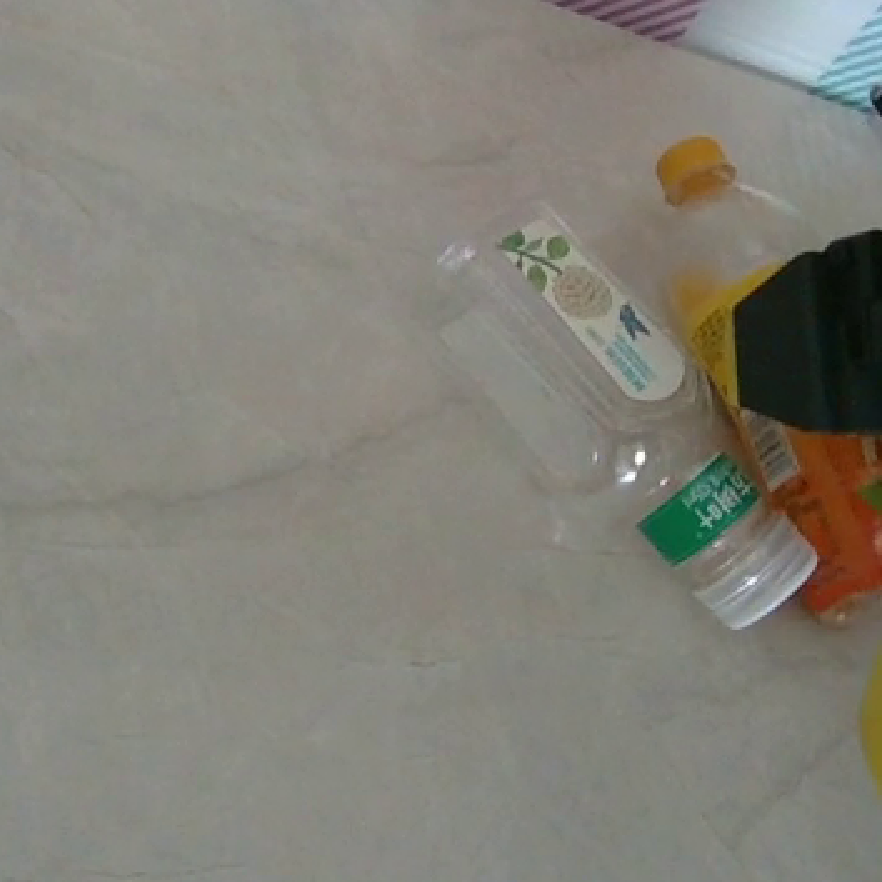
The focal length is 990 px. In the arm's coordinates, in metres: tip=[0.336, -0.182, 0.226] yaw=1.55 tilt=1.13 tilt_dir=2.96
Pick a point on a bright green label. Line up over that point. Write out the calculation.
Bright green label: pixel (718, 495)
Going straight down, the gripper lands: below the picture
Error right in the picture ≈ 0.177 m
Error up in the picture ≈ 0.122 m
Picture right, in the arm's axes = (cos(yaw), sin(yaw)) = (cos(1.55), sin(1.55)) = (0.021, 1.000)
Picture up, in the arm's axes = (-sin(yaw), cos(yaw)) = (-1.000, 0.021)
Move = error right × picture right + error up × picture up = 0.177 × (0.021, 1.000) + 0.122 × (-1.000, 0.021) = (-0.118, 0.180) m
Target = tip + move = (0.336, -0.182) + (-0.118, 0.180) = (0.218, -0.002) m
Distance to move = √((-0.118)² + 0.180²) = 0.215 m
Lined up to begin with (within 0.02 m)? 0.215 ≥ 0.02, so no
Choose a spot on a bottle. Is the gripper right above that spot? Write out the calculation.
Bottle: pixel (585, 376)
Going straight down, the gripper lands: below the picture
Error right in the picture ≈ 0.129 m
Error up in the picture ≈ 0.156 m
Picture right, in the arm's axes = (cos(yaw), sin(yaw)) = (cos(1.55), sin(1.55)) = (0.021, 1.000)
Picture up, in the arm's axes = (-sin(yaw), cos(yaw)) = (-1.000, 0.021)
Move = error right × picture right + error up × picture up = 0.129 × (0.021, 1.000) + 0.156 × (-1.000, 0.021) = (-0.153, 0.132) m
Target = tip + move = (0.336, -0.182) + (-0.153, 0.132) = (0.183, -0.050) m
Distance to move = √((-0.153)² + 0.132²) = 0.202 m
Lined up (within 0.02 m)? 0.202 ≥ 0.02, so no
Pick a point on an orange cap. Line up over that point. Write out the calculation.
Orange cap: pixel (690, 166)
Going straight down, the gripper lands: below the picture
Error right in the picture ≈ 0.198 m
Error up in the picture ≈ 0.278 m
Picture right, in the arm's axes = (cos(yaw), sin(yaw)) = (cos(1.55), sin(1.55)) = (0.021, 1.000)
Picture up, in the arm's axes = (-sin(yaw), cos(yaw)) = (-1.000, 0.021)
Move = error right × picture right + error up × picture up = 0.198 × (0.021, 1.000) + 0.278 × (-1.000, 0.021) = (-0.274, 0.204) m
Target = tip + move = (0.336, -0.182) + (-0.274, 0.204) = (0.062, 0.022) m
Distance to move = √((-0.274)² + 0.204²) = 0.342 m
Lined up to begin with (within 0.02 m)? 0.342 ≥ 0.02, so no
